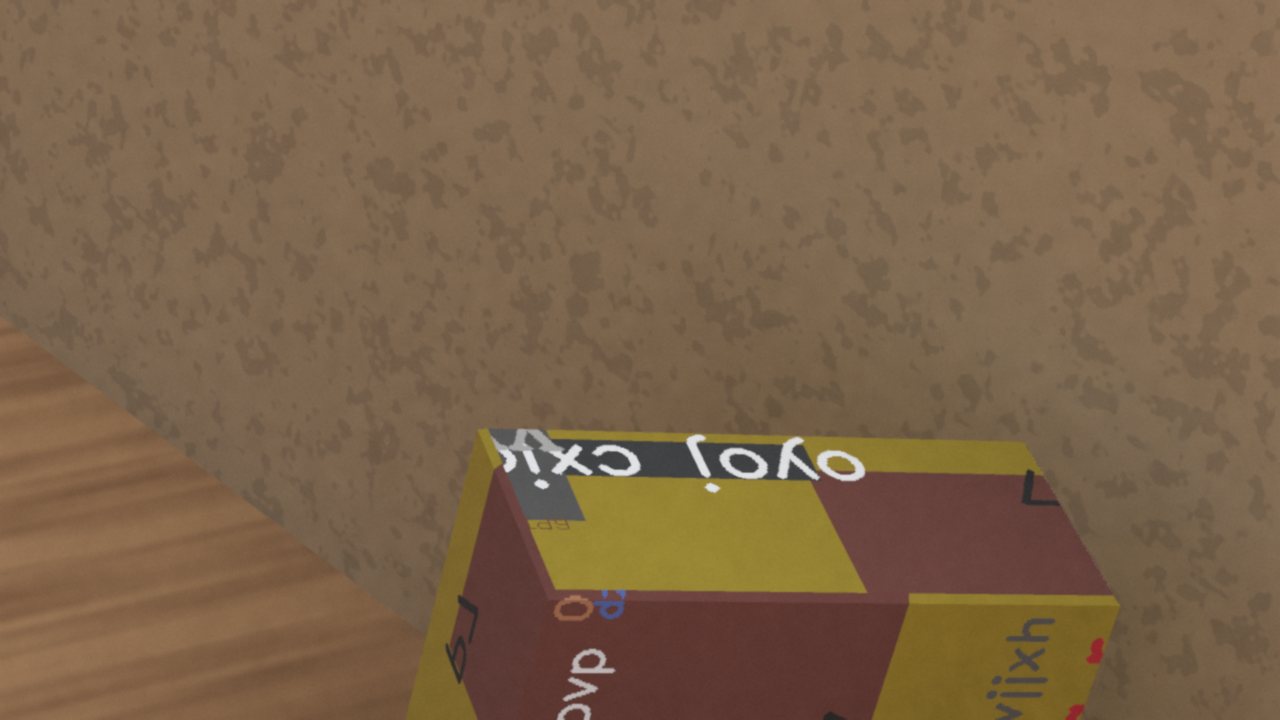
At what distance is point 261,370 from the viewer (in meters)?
0.599

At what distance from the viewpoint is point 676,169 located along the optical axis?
53.6 centimetres

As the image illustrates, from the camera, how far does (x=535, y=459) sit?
46.8cm

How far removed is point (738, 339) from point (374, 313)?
0.214 ft

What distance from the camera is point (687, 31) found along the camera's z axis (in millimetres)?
528

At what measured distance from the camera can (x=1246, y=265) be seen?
48.2cm

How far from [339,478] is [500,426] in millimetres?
35

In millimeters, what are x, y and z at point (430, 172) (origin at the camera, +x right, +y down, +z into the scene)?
(-28, -25, 565)

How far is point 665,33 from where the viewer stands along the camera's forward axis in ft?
1.740

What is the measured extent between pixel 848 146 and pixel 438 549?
0.101 m

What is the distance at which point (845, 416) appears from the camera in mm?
529

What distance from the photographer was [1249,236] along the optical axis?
481 mm

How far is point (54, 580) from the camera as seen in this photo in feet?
1.913

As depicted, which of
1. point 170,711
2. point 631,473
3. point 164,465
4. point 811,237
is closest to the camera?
point 631,473

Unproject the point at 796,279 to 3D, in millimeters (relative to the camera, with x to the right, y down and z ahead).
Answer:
(19, -10, 528)

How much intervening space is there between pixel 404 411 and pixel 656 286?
0.176 ft

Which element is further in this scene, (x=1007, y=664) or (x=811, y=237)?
(x=811, y=237)

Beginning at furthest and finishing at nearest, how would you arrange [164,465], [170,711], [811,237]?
1. [164,465]
2. [170,711]
3. [811,237]

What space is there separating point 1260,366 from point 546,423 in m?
0.115

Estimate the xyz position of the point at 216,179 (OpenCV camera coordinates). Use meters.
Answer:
(-0.059, -0.025, 0.594)

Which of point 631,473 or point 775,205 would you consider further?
point 775,205

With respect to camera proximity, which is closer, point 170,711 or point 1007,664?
point 1007,664
